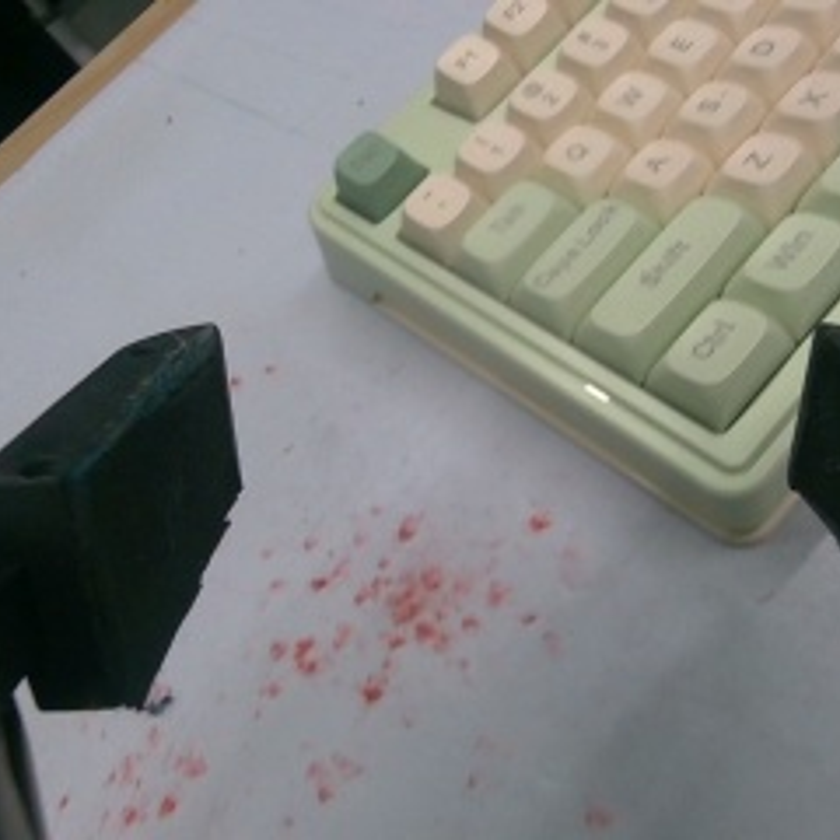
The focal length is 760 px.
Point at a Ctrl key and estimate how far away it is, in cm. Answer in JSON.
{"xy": [379, 173], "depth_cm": 18.7}
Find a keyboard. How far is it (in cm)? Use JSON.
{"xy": [670, 180], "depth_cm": 15.9}
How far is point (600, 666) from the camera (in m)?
0.145
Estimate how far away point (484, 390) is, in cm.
18.9
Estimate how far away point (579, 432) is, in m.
0.165
